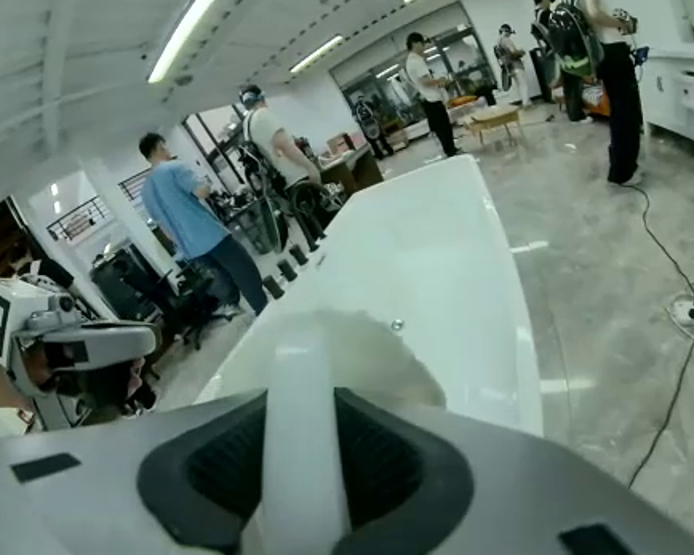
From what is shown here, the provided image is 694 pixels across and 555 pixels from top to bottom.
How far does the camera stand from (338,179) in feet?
6.08

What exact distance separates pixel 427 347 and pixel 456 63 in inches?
232.36

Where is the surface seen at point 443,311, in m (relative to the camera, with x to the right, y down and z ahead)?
(0.410, 0.142, 1.005)

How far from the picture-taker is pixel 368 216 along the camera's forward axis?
4.679 ft

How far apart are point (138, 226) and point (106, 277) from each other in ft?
2.28

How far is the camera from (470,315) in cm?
91.7

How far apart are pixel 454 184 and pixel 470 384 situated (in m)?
0.95

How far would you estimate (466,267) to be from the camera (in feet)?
3.68

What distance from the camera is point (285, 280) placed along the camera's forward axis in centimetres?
89.0

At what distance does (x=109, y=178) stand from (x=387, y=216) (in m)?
3.03

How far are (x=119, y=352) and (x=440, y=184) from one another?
1.38 m

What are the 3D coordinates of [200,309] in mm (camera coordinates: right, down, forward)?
(-1479, 339, 2195)

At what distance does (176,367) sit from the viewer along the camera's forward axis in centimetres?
196.2

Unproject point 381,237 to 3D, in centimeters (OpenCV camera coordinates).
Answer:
(21.1, -24.1, 146.4)

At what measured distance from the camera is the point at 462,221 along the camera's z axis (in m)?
1.22

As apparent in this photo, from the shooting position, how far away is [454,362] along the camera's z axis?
0.81 metres

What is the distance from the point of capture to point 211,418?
0.07 m

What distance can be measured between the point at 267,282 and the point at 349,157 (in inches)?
58.73
